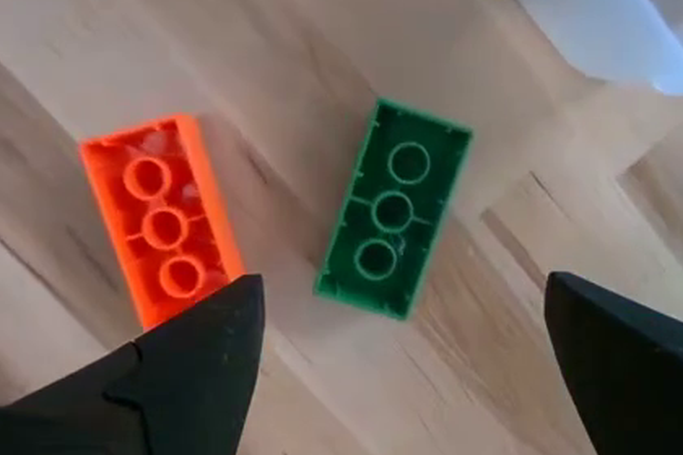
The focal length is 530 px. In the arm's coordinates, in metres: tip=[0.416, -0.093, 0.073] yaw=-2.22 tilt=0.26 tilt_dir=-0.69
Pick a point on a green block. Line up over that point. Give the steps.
Green block: pixel (394, 210)
Spot straight below the gripper: (391, 245)
Error right in the image ≈ 0.001 m
Error up in the image ≈ 0.012 m
Image right, in the arm's axes = (cos(yaw), sin(yaw)) = (cos(-2.22), sin(-2.22)) = (-0.605, -0.797)
Image up, in the arm's axes = (-sin(yaw), cos(yaw)) = (0.797, -0.605)
Move = error right · image right + error up · image up = 0.001 · (-0.605, -0.797) + 0.012 · (0.797, -0.605) = (0.009, -0.008) m
New position = tip + move = (0.416, -0.093) + (0.009, -0.008) = (0.425, -0.101) m
Distance to move = √(0.009² + (-0.008)²) = 0.012 m
Lined up already (within 0.02 m)? 0.012 < 0.02, so yes
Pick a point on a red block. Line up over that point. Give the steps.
Red block: pixel (161, 228)
Spot straight below the gripper: (391, 245)
Error right in the image ≈ -0.072 m
Error up in the image ≈ 0.006 m
Image right, in the arm's axes = (cos(yaw), sin(yaw)) = (cos(-2.22), sin(-2.22)) = (-0.605, -0.797)
Image up, in the arm's axes = (-sin(yaw), cos(yaw)) = (0.797, -0.605)
Move = error right · image right + error up · image up = -0.072 · (-0.605, -0.797) + 0.006 · (0.797, -0.605) = (0.048, 0.054) m
New position = tip + move = (0.416, -0.093) + (0.048, 0.054) = (0.464, -0.039) m
Distance to move = √(0.048² + 0.054²) = 0.072 m
Lined up already (within 0.02 m)? 0.072 ≥ 0.02, so no
